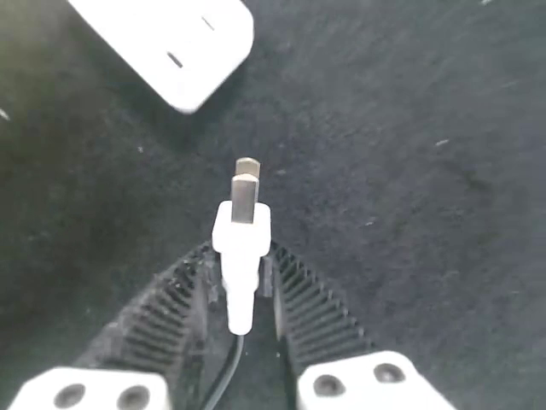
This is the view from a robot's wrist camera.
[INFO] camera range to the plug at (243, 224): 10.8 cm
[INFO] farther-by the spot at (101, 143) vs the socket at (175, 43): 2.4 cm
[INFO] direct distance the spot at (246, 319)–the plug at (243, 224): 3.3 cm
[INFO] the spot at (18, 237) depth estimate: 12.6 cm
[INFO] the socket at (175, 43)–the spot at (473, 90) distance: 9.8 cm
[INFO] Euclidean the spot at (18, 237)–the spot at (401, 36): 14.0 cm
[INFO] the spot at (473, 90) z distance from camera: 13.1 cm
